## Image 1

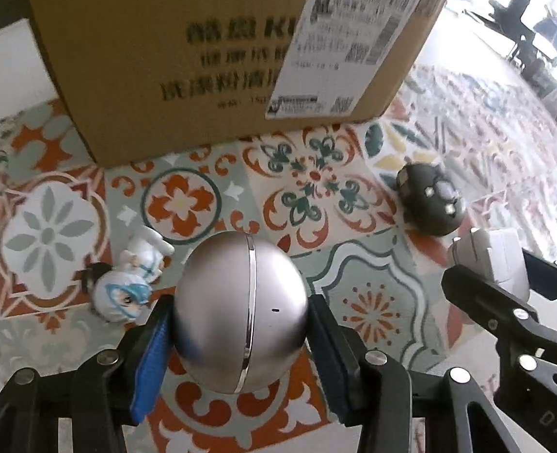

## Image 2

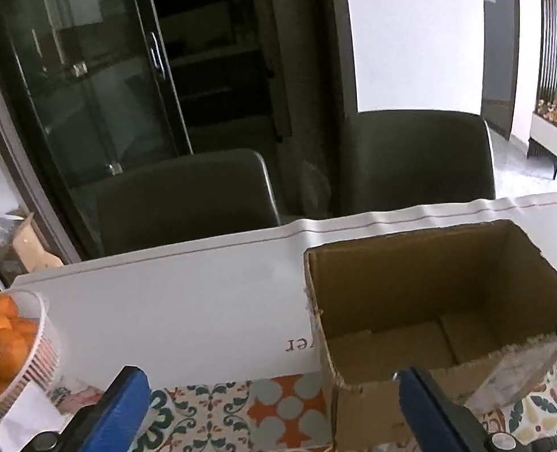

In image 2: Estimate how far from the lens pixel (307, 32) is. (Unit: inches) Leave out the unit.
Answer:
53
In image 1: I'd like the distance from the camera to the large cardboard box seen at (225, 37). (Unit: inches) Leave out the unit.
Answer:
5
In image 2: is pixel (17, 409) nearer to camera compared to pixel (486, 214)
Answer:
yes
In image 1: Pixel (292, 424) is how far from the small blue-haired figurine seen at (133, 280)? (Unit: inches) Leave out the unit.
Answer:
4
